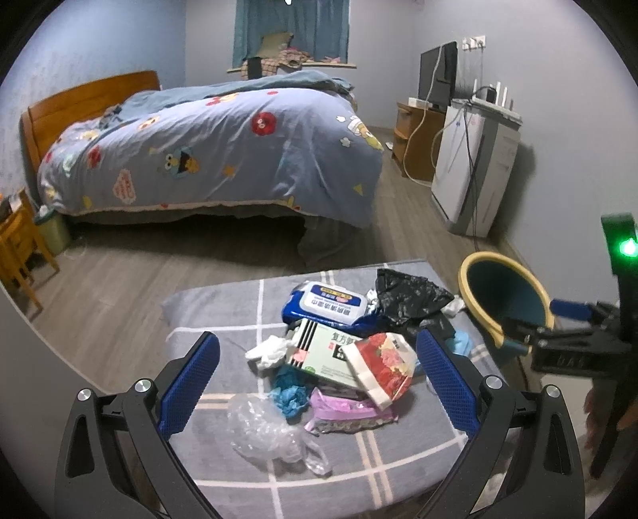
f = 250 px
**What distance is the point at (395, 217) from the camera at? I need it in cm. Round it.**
About 111 centimetres.

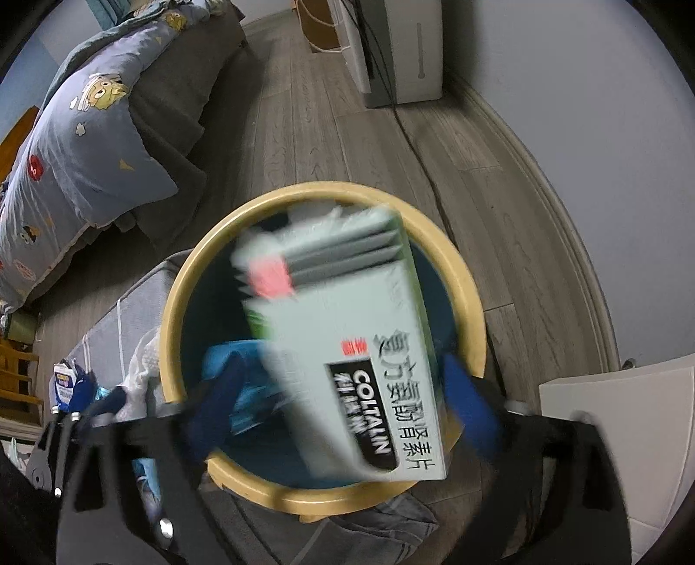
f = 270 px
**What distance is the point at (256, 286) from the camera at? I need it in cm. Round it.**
About 11 centimetres.

